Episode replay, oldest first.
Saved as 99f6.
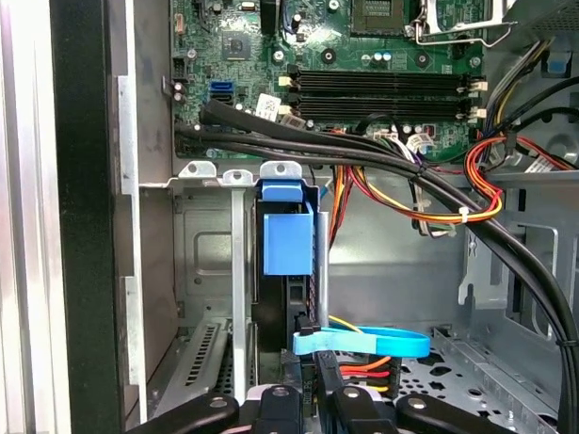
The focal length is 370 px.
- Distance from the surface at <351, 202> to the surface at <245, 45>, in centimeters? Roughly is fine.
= 15
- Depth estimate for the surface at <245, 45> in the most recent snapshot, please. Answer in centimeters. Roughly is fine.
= 28
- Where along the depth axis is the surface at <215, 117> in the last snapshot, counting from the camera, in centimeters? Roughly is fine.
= 23
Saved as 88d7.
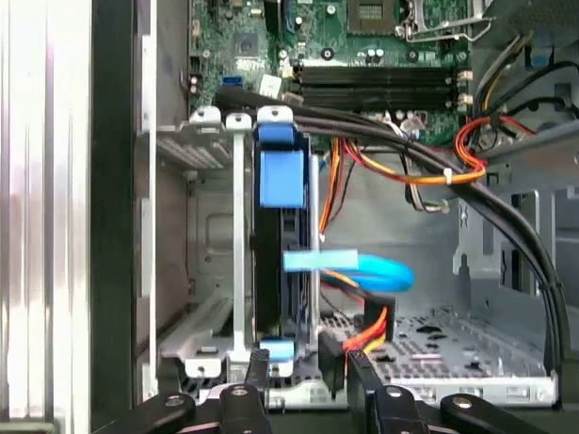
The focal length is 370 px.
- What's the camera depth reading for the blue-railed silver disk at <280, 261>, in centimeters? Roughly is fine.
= 19
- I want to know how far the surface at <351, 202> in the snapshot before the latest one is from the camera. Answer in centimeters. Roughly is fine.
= 32
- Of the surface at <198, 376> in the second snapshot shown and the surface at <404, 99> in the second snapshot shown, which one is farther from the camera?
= surface at <404, 99> in the second snapshot shown
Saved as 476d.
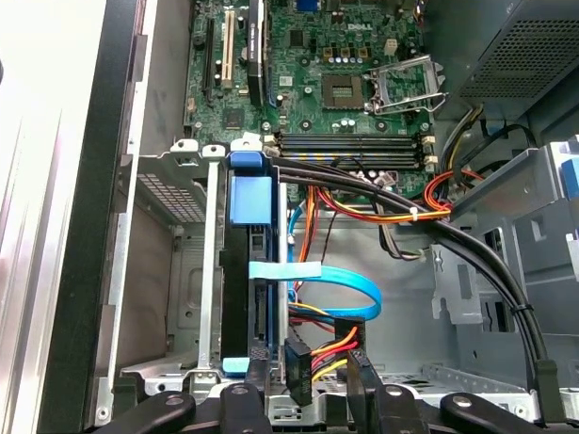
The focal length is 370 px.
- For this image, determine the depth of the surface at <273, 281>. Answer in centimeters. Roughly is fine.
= 19
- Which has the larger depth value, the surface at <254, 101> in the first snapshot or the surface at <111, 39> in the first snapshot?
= surface at <254, 101> in the first snapshot
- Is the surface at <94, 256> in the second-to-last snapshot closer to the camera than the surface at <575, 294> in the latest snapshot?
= Yes
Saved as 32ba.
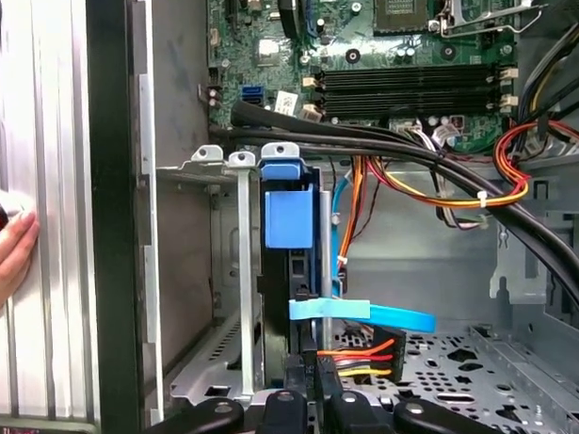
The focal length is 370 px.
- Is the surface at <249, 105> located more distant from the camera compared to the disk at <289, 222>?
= Yes
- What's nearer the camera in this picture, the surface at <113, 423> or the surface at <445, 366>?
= surface at <113, 423>
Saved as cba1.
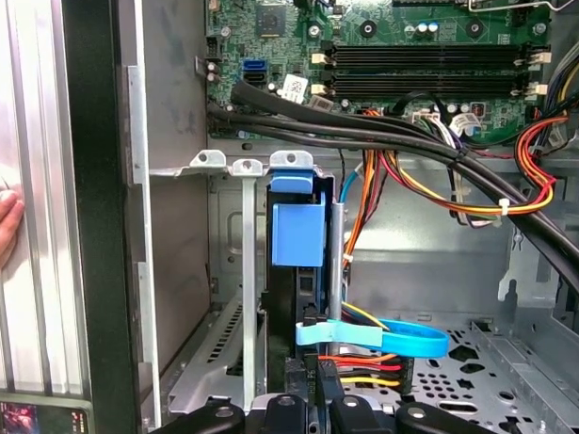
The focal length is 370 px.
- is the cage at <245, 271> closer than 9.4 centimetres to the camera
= No
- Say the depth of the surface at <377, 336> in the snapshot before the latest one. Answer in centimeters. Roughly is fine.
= 18
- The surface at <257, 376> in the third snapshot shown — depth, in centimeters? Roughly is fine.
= 12
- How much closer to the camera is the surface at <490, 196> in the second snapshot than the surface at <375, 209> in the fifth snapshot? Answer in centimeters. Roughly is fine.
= 7
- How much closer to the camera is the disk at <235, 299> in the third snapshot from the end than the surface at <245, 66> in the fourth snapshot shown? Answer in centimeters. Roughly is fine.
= 12
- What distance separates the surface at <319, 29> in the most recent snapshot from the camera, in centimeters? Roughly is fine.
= 27
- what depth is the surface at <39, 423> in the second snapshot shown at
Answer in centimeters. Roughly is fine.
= 33
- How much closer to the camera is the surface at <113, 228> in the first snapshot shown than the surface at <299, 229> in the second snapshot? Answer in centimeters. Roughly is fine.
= 5
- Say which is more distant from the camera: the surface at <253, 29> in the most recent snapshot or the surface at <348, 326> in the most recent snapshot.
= surface at <253, 29> in the most recent snapshot
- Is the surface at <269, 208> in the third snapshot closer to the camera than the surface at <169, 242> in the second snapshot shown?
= Yes
